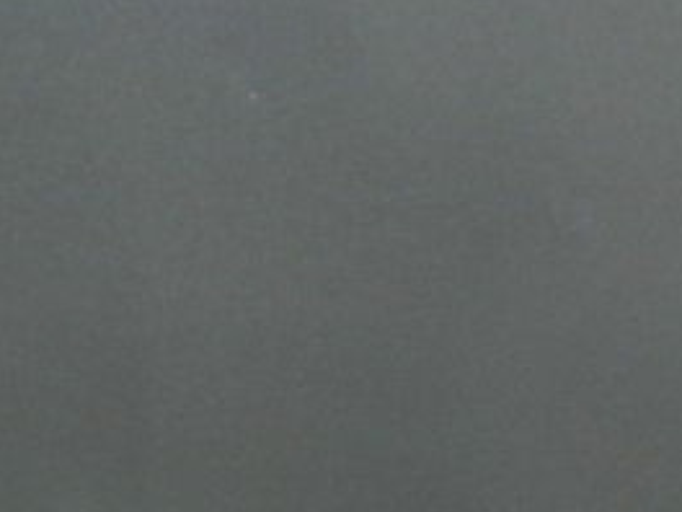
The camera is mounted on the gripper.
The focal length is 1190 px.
Q: Looking at this photo, what's the depth of the spot at <6, 311>? Round it. Tell me briefly.
A: About 22 cm.
Q: Tell me how far into the scene the spot at <463, 371> sits, measured from the camera. Round it. Answer in a sentence.
A: That's 22 cm.
Q: Are the camera and the spot at <551, 265> separated by more than 52 cm? Write 1 for yes and 0 for no.
A: 0
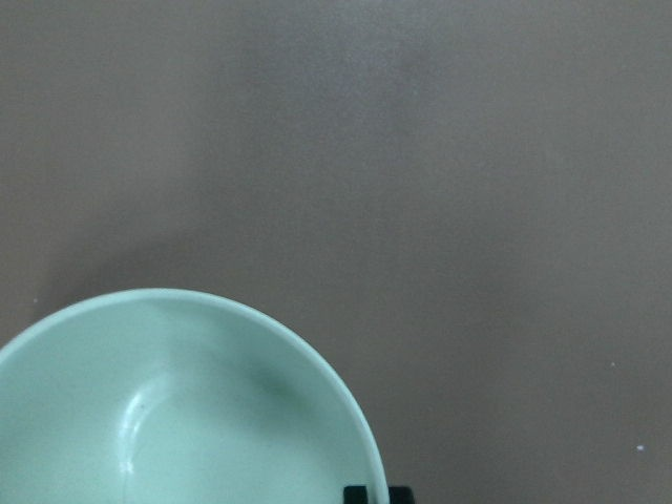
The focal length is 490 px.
Q: Looking at this photo, what's the depth of the spot at <344, 77>? Round it. Tell me briefly.
A: About 20 cm.
Q: Tell me how far into the scene the spot at <299, 425> sits, measured from the camera. Round it. Answer in a sentence.
A: That's 19 cm.
Q: Are the camera and the spot at <38, 123> separated by more than 9 cm? Write 1 for yes and 0 for no.
A: 1
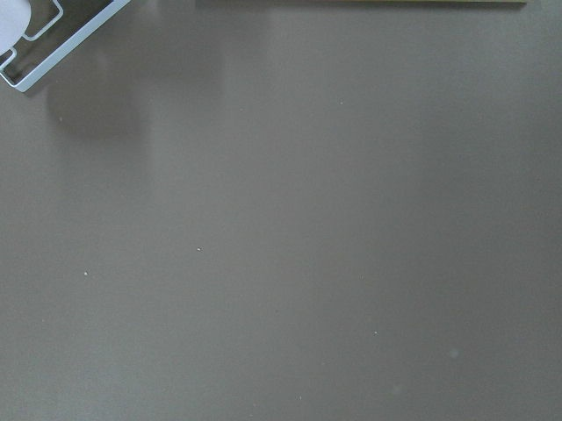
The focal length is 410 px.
Q: Looking at this photo, what's the depth of the spot at <472, 30>? Round it. Tell me briefly.
A: About 41 cm.
Q: Tell me how far into the scene the spot at <330, 347> sits, measured from the camera. Round it. Answer in a sentence.
A: That's 39 cm.
Q: Are the camera and the spot at <202, 207> separated by more than 60 cm? Write 1 for yes and 0 for no.
A: 0
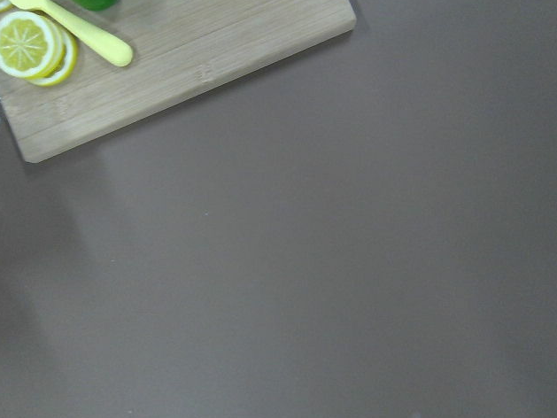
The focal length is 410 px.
Q: Looking at this photo, what's the depth of the spot at <157, 190>? Round it. Tell me briefly.
A: About 38 cm.
Q: Tell me how far into the scene the spot at <386, 109> sits, measured from the camera. Round it. Answer in a sentence.
A: That's 38 cm.
Q: Are the camera and the spot at <277, 206> separated by more than 60 cm? Write 1 for yes and 0 for no.
A: 0
